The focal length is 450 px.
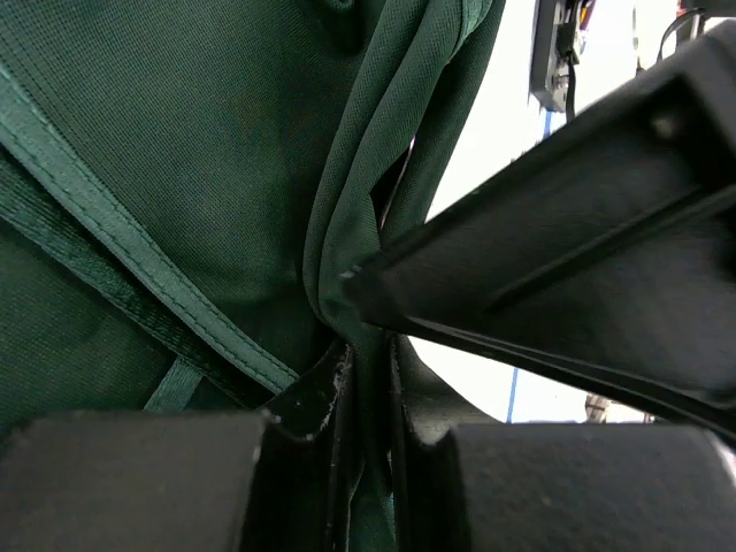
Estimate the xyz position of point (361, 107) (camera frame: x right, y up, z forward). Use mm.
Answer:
(-3, 44, 117)

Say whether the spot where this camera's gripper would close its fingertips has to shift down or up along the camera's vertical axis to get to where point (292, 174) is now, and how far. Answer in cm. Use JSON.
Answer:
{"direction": "up", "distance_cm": 4.7}

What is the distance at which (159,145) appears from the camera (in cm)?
9.3

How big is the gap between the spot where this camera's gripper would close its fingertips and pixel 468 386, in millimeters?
142

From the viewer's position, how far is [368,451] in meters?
0.139

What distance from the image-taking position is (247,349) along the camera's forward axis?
116mm

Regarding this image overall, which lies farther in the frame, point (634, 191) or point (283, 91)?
point (283, 91)

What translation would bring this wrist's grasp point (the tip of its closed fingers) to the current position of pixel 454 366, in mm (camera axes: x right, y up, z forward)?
(46, -30, 98)

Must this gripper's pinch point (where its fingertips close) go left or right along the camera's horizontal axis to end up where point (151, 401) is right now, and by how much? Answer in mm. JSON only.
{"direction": "left", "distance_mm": 48}

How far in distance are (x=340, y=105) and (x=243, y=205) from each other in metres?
0.048

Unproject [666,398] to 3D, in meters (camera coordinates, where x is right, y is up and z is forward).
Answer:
(0.054, -0.022, 0.082)

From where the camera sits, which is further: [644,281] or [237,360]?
[237,360]

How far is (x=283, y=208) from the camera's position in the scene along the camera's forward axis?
0.124 m

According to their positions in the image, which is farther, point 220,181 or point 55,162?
point 220,181

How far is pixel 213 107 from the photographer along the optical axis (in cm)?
10.2

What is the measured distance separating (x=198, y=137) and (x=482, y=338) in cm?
7.7

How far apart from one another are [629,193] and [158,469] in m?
0.084

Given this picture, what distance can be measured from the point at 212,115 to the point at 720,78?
0.312 ft

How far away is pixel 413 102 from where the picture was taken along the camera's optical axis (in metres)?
0.110

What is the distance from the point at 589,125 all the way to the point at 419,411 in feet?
0.192

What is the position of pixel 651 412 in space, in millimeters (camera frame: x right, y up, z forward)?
(51, -25, 83)

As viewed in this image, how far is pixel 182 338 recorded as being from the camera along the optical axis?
0.339ft

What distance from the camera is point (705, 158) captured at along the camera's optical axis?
0.233 ft

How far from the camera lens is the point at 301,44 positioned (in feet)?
0.393

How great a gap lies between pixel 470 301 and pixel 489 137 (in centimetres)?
17.4

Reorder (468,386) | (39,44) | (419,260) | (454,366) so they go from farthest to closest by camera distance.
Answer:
1. (468,386)
2. (454,366)
3. (419,260)
4. (39,44)

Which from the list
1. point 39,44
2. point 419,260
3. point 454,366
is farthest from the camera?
point 454,366
